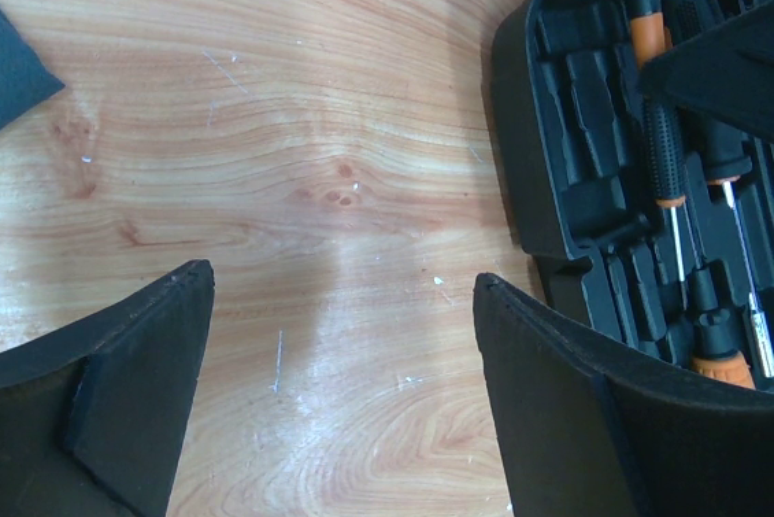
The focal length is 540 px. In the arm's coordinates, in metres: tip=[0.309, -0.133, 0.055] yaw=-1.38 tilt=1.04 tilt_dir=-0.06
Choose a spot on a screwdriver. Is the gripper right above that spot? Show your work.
Screwdriver: pixel (693, 10)
Spot straight below the gripper: (292, 279)
Error right in the image ≈ 0.173 m
Error up in the image ≈ 0.124 m
Image right, in the arm's axes = (cos(yaw), sin(yaw)) = (cos(-1.38), sin(-1.38)) = (0.190, -0.982)
Image up, in the arm's axes = (-sin(yaw), cos(yaw)) = (0.982, 0.190)
Move = error right * image right + error up * image up = 0.173 * (0.190, -0.982) + 0.124 * (0.982, 0.190) = (0.155, -0.146) m
Target = tip + move = (0.309, -0.133) + (0.155, -0.146) = (0.464, -0.279) m
Distance to move = sqrt(0.155^2 + (-0.146)^2) = 0.213 m
Lined up (within 0.02 m)? 0.213 >= 0.02, so no
